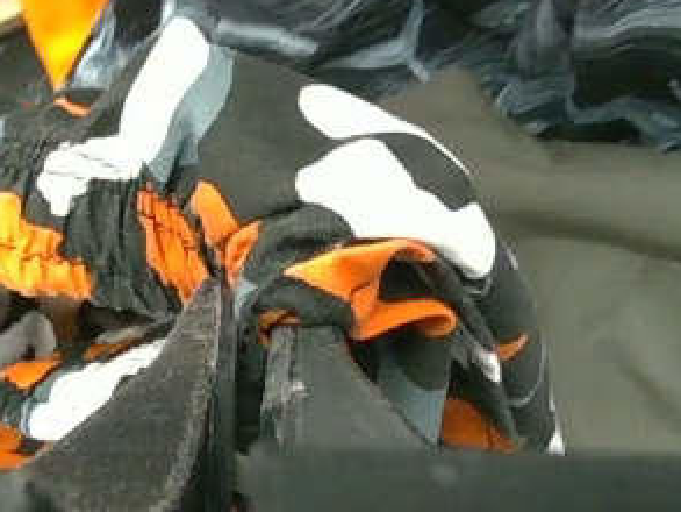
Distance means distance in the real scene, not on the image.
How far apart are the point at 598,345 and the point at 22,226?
183 millimetres

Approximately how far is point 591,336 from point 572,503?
0.270 meters

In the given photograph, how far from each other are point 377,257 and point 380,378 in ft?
0.060

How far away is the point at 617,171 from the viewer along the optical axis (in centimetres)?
30.2

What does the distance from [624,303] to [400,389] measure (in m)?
0.167

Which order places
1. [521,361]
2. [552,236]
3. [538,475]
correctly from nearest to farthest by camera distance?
[538,475], [521,361], [552,236]

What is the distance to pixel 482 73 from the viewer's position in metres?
0.370

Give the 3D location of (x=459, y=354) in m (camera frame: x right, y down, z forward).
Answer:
(0.017, 0.014, 0.149)

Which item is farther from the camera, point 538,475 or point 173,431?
point 173,431

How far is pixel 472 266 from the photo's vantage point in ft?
0.467

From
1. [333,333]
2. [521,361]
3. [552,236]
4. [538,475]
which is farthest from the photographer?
[552,236]

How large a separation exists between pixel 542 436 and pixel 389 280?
4.2 centimetres

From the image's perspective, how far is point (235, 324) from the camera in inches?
4.83

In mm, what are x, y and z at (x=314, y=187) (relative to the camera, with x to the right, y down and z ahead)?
(-4, -10, 149)

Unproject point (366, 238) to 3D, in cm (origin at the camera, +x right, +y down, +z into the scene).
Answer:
(0.3, -0.3, 14.0)

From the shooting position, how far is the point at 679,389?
28.7 centimetres

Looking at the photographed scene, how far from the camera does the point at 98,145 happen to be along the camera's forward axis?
0.170m

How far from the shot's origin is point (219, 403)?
3.86 inches

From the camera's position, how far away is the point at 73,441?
87mm

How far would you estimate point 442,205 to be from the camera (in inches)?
5.72

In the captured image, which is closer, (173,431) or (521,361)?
(173,431)

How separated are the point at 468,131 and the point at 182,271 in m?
0.180
